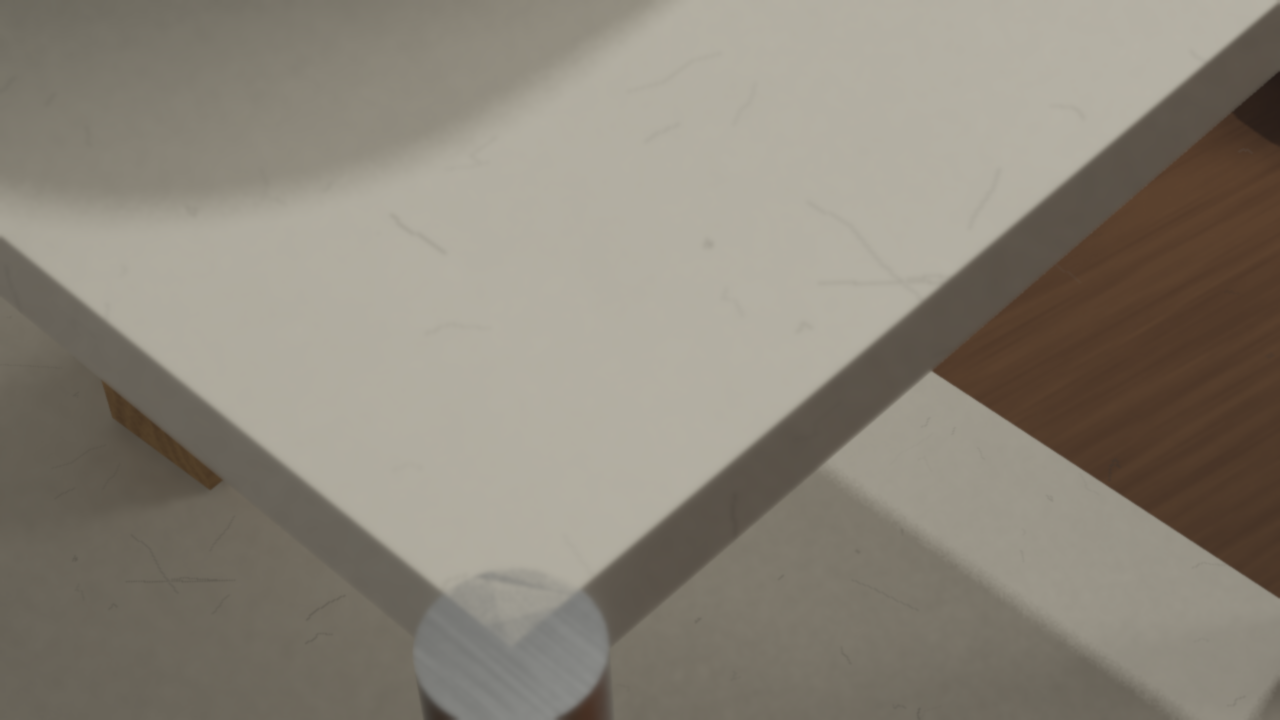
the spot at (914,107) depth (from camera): 267 mm.
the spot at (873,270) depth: 251 mm.
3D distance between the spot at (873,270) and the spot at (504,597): 53 mm.
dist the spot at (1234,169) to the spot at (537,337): 360 mm.
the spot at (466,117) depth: 268 mm.
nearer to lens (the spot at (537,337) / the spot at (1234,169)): The spot at (537,337).
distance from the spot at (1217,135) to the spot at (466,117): 348 mm.
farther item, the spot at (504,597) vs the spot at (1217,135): The spot at (1217,135).
